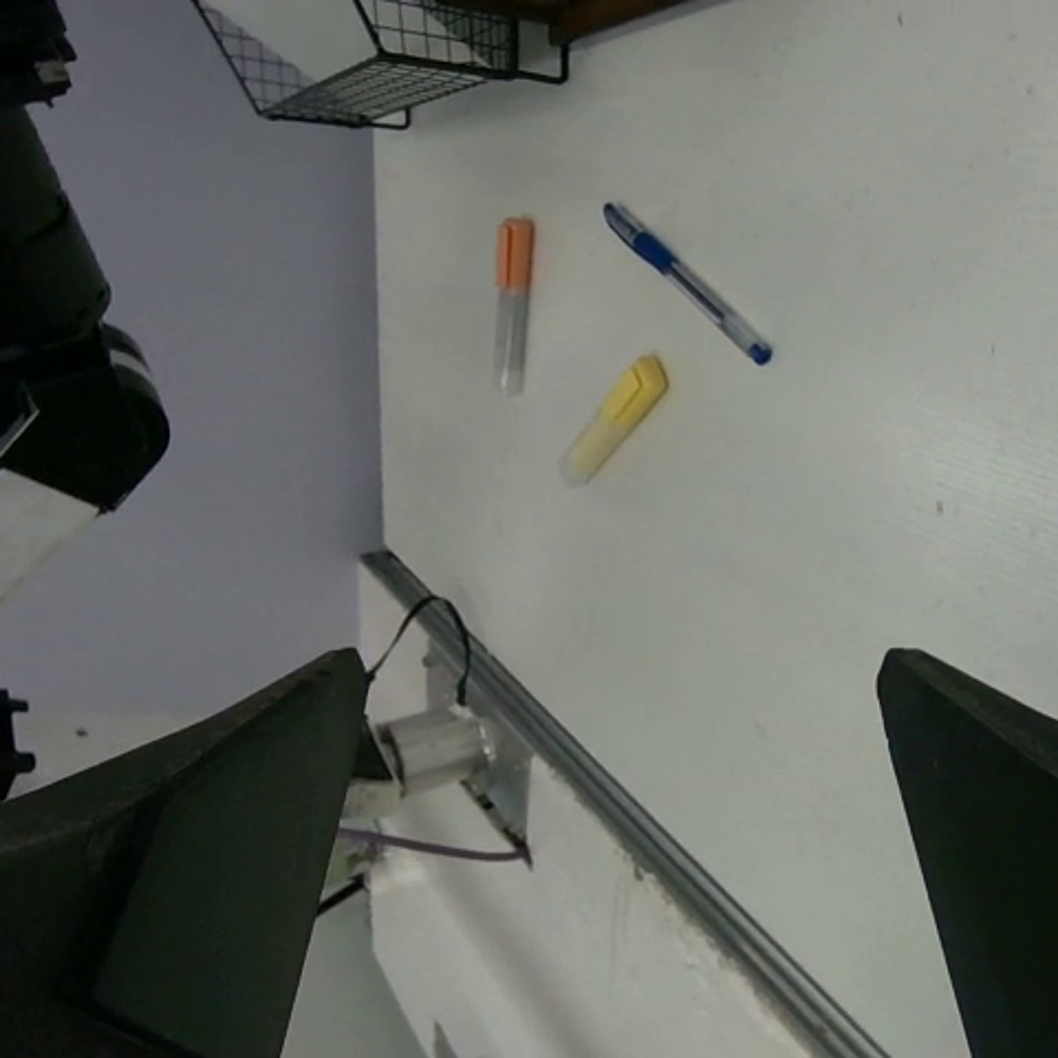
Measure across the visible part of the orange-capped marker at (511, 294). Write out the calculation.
True size: about 11.8 cm
Edges: (504, 390), (517, 219)
Apparent size = sqrt((517 - 504)^2 + (390 - 219)^2) = 171 px
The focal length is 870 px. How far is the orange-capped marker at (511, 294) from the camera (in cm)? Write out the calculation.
Depth = focal length * true size / apparent size = 870 * 11.8 / 171 = 60.0 cm
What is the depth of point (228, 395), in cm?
81.9
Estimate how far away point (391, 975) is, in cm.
117.3
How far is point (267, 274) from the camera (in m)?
0.797
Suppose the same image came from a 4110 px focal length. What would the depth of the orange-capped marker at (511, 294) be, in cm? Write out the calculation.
Depth = focal length * true size / apparent size = 4110 * 11.8 / 171 = 283.6 cm
